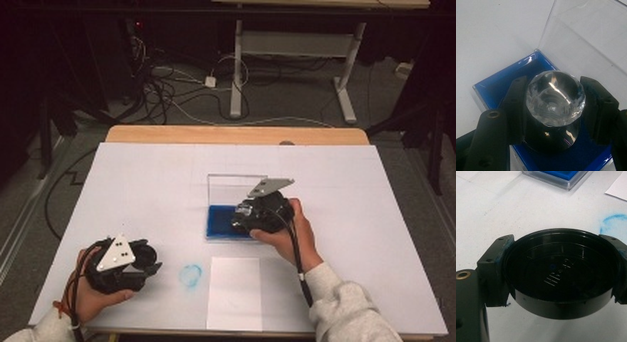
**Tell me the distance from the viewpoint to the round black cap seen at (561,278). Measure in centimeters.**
I'd say 9.4 cm.

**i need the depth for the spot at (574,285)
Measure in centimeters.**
It's 9.0 cm away.

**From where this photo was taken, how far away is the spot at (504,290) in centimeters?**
I'd say 8.4 cm.

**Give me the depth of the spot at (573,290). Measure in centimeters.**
8.8 cm, roughly.

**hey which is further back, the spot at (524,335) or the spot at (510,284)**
Probably the spot at (524,335).

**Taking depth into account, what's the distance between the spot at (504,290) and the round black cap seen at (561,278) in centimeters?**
3.4 cm

